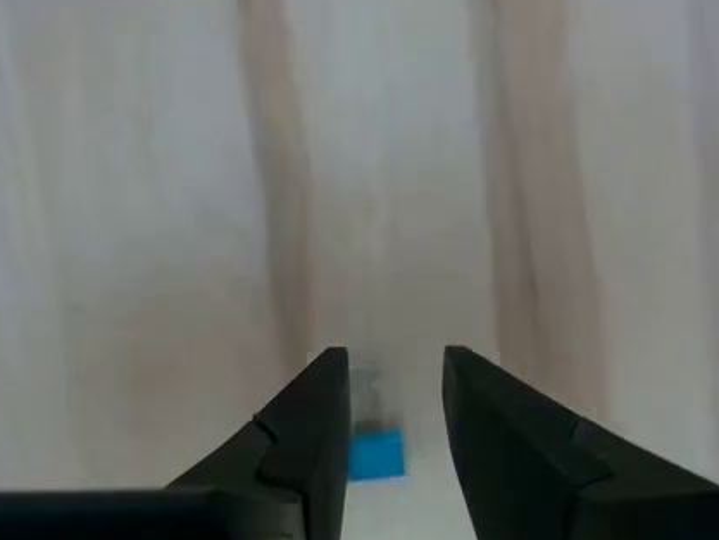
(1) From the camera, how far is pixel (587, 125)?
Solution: roughly 12 cm
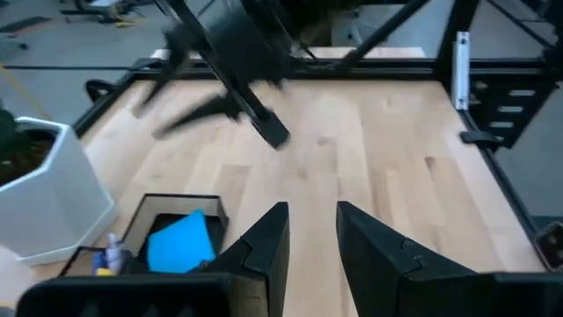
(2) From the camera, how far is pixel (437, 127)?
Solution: roughly 52 cm
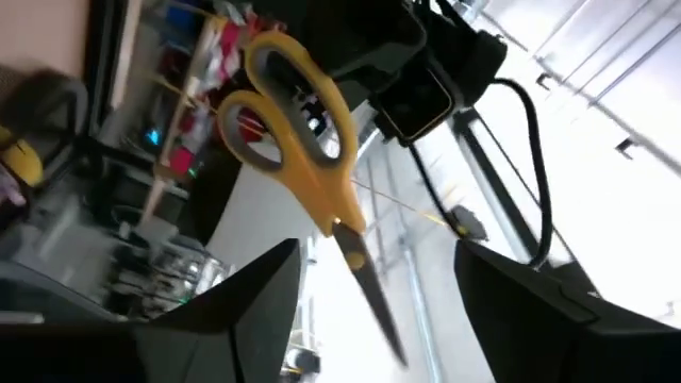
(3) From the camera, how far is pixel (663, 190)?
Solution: roughly 190 cm
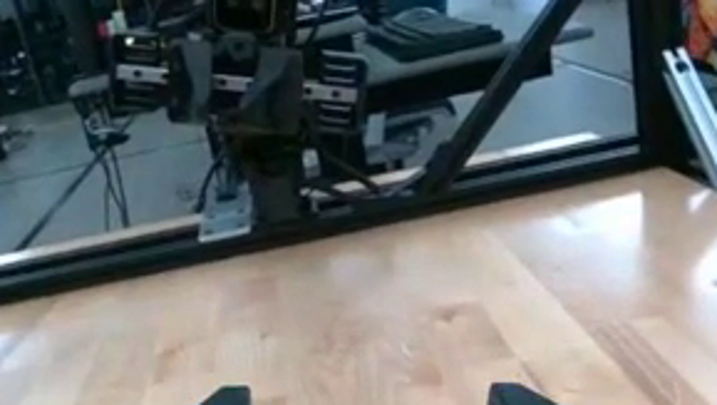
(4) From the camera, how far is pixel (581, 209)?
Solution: roughly 72 cm
